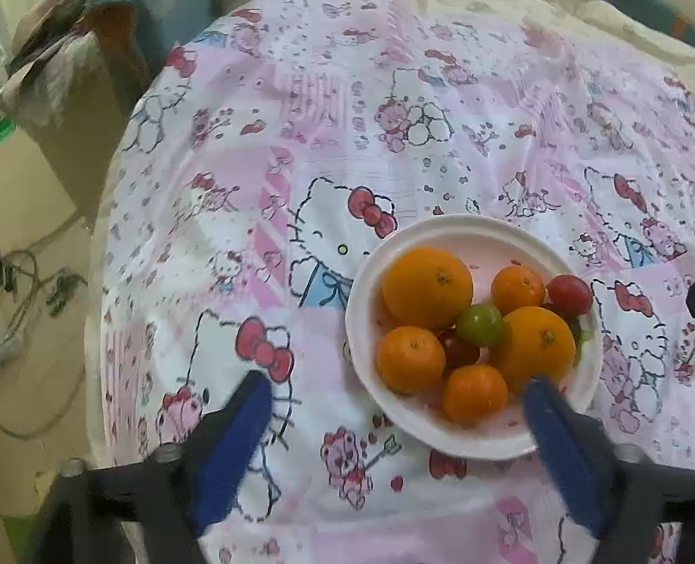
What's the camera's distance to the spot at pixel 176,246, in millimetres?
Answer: 293
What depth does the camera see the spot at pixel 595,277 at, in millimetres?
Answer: 279
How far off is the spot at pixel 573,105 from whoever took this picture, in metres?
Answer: 0.411
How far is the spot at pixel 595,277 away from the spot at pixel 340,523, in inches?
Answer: 11.3
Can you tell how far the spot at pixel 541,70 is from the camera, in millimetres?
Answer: 439
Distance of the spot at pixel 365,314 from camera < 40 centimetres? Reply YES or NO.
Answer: YES
